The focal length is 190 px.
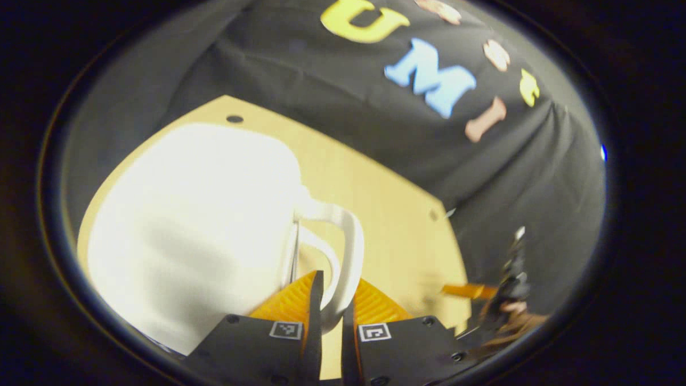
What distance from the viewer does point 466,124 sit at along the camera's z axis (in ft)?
2.385

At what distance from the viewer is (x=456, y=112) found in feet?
2.323

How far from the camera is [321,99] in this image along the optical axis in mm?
743

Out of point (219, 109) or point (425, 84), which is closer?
point (219, 109)

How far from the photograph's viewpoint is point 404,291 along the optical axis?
378 millimetres

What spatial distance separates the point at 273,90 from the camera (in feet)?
2.311

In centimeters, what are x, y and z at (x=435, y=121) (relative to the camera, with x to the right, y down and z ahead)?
(46.5, -40.2, 76.5)

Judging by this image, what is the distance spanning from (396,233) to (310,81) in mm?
796

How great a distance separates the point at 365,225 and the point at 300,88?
733mm

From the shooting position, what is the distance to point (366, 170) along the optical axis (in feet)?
2.355

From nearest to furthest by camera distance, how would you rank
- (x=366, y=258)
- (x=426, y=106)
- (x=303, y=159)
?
(x=366, y=258) < (x=303, y=159) < (x=426, y=106)

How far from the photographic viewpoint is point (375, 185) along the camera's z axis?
0.673 metres

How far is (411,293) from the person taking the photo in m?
0.384

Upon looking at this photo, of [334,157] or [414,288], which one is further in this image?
[334,157]

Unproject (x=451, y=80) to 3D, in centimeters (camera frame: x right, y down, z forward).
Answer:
(53.7, -61.5, 60.1)

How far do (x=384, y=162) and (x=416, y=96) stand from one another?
0.435m

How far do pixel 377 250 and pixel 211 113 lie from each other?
0.706 meters

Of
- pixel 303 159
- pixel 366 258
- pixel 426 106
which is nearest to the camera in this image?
pixel 366 258

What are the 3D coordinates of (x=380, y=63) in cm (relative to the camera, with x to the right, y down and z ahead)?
(17.6, -65.5, 60.3)

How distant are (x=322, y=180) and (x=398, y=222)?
29.2cm

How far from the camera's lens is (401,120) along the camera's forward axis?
31.03 inches

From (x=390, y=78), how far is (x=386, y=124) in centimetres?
25.8

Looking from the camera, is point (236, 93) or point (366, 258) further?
point (236, 93)
